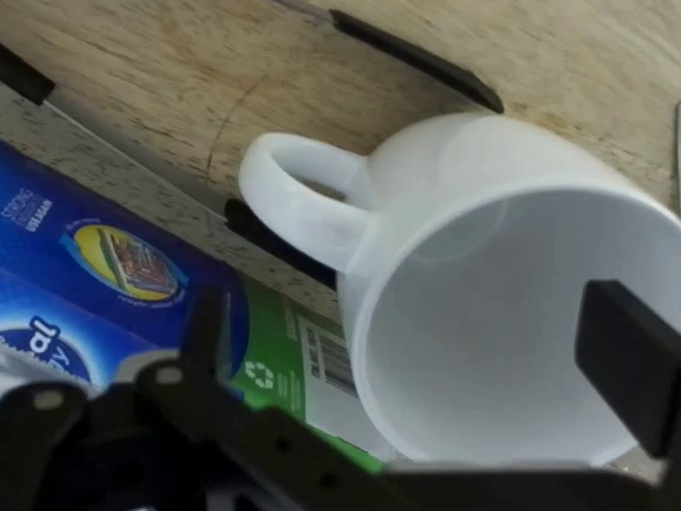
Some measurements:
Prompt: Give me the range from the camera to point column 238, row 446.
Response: 9.1 cm

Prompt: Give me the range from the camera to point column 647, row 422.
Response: 13.9 cm

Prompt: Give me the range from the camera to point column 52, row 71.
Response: 24.1 cm

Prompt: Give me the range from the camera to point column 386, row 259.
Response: 17.1 cm

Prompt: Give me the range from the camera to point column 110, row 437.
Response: 10.9 cm

